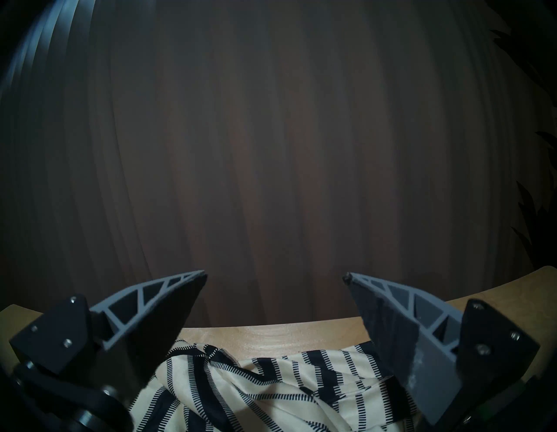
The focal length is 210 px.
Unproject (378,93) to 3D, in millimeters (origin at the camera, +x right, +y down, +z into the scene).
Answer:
(329, -384, 623)

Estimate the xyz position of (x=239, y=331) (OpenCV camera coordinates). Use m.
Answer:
(-0.047, 0.154, 0.266)

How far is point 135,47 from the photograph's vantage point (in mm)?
690

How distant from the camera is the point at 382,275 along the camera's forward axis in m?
0.742

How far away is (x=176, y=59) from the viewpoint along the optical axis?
0.679 m

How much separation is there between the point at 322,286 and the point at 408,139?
1.940 feet

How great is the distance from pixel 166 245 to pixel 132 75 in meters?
0.692

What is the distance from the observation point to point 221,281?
83.7cm

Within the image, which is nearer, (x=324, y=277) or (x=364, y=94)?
(x=364, y=94)

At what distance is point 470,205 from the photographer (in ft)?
2.128

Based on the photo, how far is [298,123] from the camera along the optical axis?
673 millimetres

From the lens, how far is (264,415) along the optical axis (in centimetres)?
12.1

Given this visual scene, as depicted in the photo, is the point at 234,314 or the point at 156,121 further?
the point at 234,314

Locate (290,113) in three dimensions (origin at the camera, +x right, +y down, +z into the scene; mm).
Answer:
(48, -326, 670)

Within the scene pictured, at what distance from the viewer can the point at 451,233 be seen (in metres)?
0.678

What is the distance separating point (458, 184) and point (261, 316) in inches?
34.87

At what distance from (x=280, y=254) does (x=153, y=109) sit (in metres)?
0.717

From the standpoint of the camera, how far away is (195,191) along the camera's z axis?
77.0 cm

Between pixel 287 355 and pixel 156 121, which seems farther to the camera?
pixel 156 121

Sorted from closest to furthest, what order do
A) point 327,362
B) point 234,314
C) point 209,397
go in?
point 209,397 → point 327,362 → point 234,314

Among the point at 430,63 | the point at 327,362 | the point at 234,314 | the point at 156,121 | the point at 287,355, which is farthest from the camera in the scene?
the point at 234,314

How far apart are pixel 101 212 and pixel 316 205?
0.925 metres

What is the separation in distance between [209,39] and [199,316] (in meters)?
1.092
